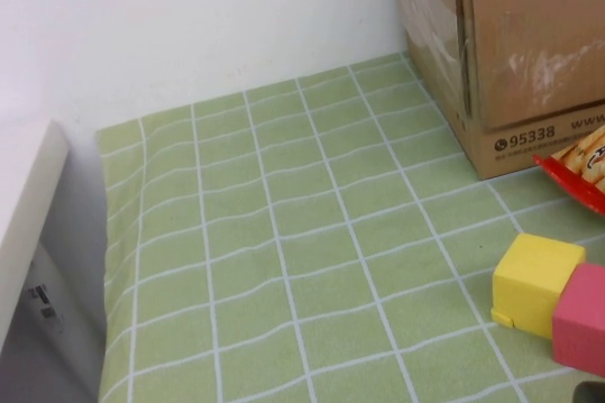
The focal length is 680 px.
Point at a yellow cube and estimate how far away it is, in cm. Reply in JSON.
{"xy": [537, 266], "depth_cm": 33.6}
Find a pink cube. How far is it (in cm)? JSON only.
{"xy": [602, 314], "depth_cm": 30.5}
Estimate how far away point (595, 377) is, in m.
0.32
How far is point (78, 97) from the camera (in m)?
0.60
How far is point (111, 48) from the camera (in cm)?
58.2
